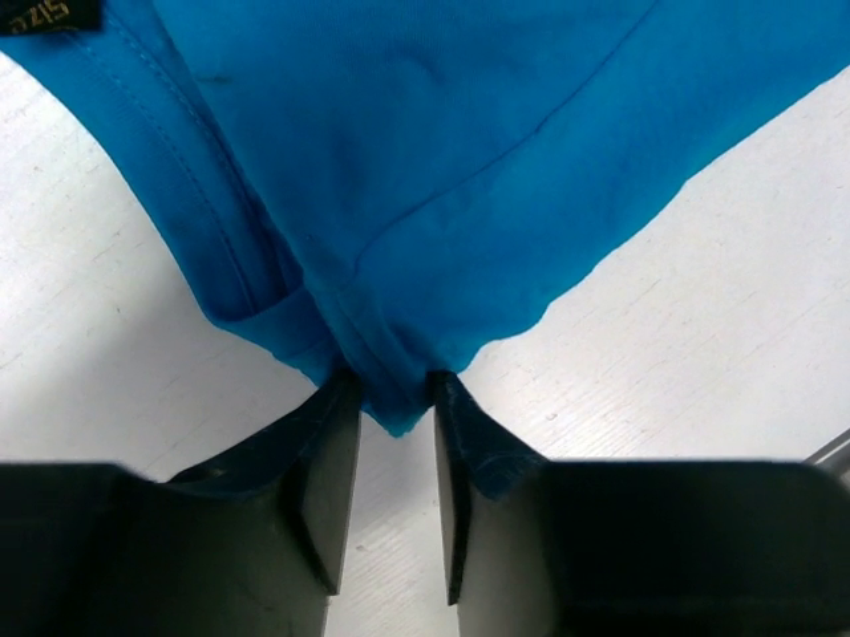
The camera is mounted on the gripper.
The small black tag @ 24,20 right of the gripper?
No
How far is the blue cloth @ 376,182 from the end effector fingertips, in inches? Digits only.
2
Looking at this photo, what's the depth of the small black tag @ 24,20, in inches? Digits only.
4
